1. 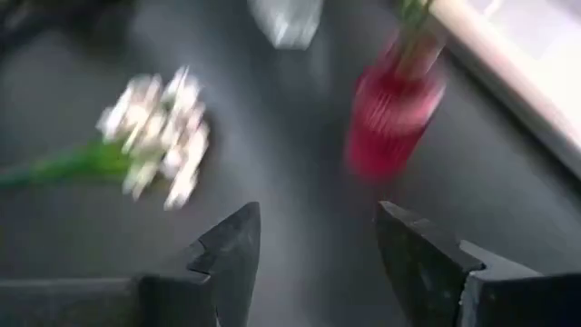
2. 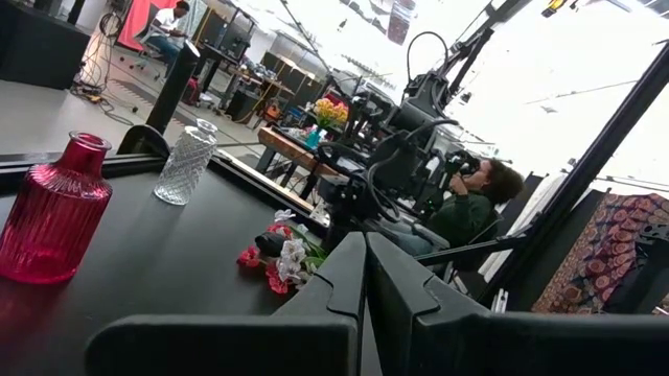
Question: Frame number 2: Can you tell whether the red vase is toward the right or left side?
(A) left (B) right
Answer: (A)

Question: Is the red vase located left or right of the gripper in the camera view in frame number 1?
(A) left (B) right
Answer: (B)

